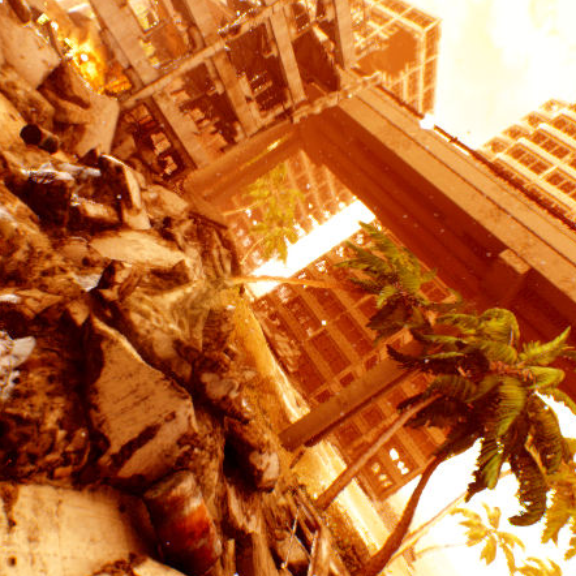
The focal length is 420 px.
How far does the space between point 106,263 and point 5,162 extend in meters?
2.58

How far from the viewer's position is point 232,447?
761 centimetres

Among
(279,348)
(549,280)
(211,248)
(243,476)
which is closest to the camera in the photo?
(243,476)

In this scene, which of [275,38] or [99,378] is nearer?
[99,378]

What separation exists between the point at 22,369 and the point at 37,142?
25.1 ft

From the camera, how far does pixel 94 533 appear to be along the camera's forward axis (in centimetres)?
397

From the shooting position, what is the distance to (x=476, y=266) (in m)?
29.8

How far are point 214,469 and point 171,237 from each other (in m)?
5.52

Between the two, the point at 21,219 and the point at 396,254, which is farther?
the point at 396,254

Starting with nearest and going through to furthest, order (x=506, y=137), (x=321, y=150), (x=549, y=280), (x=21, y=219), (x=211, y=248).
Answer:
1. (x=21, y=219)
2. (x=211, y=248)
3. (x=549, y=280)
4. (x=321, y=150)
5. (x=506, y=137)

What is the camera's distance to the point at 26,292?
18.6 ft

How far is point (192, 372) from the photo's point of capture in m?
6.29

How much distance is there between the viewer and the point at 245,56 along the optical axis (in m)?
23.3

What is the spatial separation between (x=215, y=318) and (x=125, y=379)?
5.41 m

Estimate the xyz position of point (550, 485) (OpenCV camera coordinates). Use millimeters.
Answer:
(15042, 11307, 25515)

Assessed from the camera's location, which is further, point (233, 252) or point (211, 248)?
point (233, 252)

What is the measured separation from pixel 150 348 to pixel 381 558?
45.8 feet

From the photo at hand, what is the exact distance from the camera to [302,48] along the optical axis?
2354cm

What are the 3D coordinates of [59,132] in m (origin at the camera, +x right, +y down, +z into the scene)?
(-7.14, -4.85, 12.37)

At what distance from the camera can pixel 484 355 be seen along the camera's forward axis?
694 inches

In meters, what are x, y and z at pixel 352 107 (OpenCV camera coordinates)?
(4.96, -14.17, 32.24)

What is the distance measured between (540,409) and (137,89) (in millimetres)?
20217

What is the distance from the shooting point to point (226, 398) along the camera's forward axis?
6570mm
